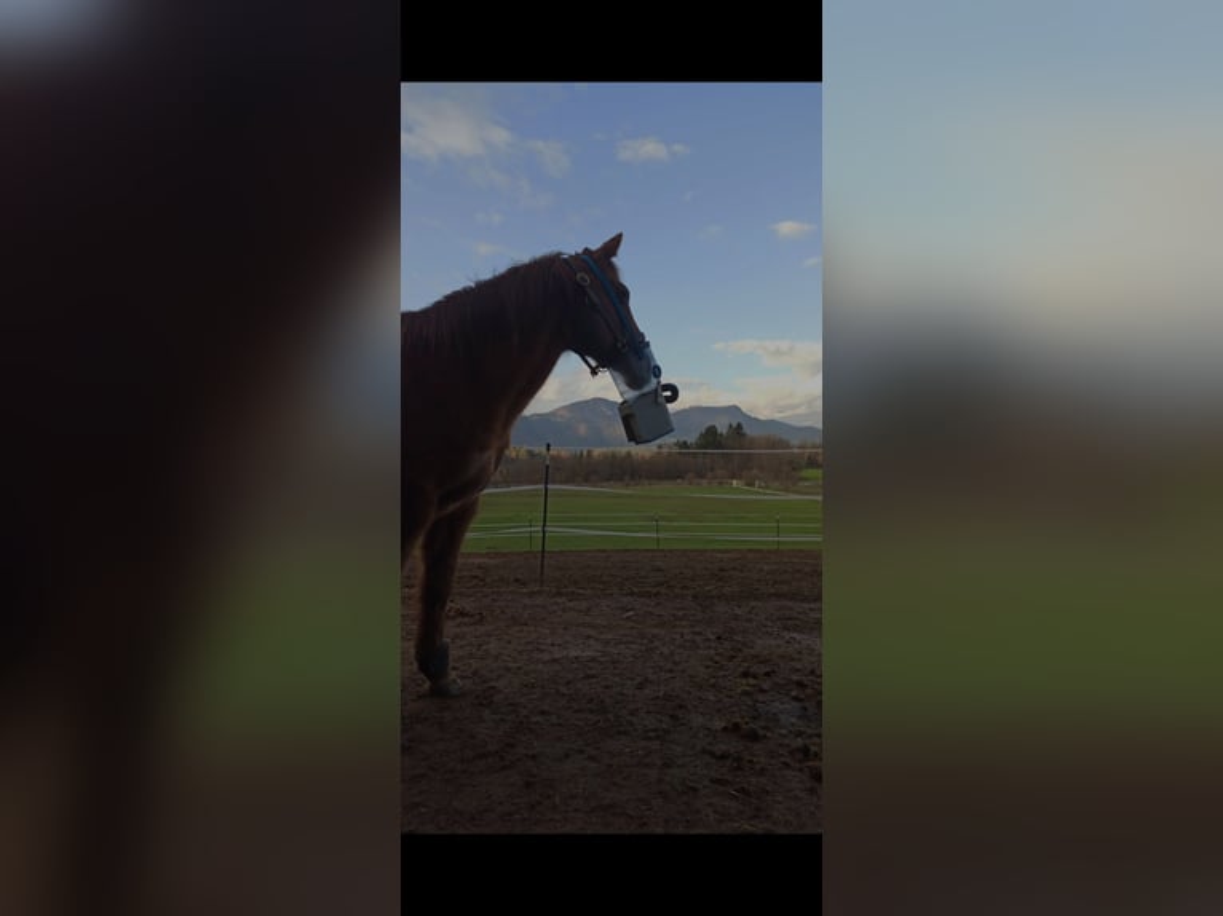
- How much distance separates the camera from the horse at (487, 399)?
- 2.811m.
